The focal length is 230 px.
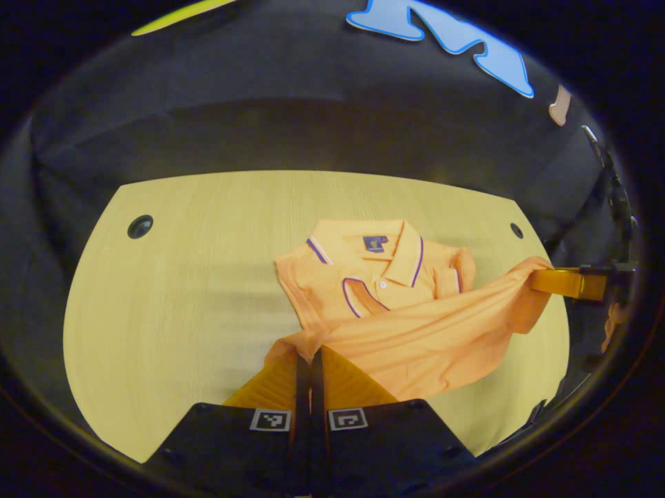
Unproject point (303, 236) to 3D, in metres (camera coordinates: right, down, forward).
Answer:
(-0.042, -0.020, 0.324)

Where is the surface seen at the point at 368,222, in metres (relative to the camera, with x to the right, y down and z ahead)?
(0.057, -0.048, 0.347)

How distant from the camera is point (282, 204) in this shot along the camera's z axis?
35.6 centimetres

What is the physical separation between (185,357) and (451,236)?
0.472m

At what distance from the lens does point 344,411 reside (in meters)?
0.065

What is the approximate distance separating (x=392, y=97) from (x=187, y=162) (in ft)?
1.299

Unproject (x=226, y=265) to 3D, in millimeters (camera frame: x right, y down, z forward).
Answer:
(-145, 25, 279)

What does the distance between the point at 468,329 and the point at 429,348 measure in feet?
0.187

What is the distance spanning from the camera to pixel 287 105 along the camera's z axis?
0.273 meters

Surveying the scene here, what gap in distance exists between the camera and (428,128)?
325 millimetres

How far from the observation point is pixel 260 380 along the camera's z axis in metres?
0.095

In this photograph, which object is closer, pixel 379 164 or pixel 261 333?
pixel 261 333

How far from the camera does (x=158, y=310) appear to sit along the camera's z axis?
222 mm

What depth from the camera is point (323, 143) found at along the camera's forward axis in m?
0.355

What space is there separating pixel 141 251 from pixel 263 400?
0.349 m

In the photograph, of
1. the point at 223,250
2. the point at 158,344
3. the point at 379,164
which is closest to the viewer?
the point at 158,344

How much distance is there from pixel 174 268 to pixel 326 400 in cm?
29.6

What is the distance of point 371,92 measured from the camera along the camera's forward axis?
259 mm

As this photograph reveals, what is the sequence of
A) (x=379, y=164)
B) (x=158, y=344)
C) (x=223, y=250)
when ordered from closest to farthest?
(x=158, y=344), (x=223, y=250), (x=379, y=164)

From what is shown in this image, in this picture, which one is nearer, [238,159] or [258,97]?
[258,97]

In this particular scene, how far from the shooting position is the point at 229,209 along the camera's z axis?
0.336m

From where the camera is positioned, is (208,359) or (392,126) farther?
(392,126)

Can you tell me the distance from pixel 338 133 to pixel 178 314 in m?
0.405
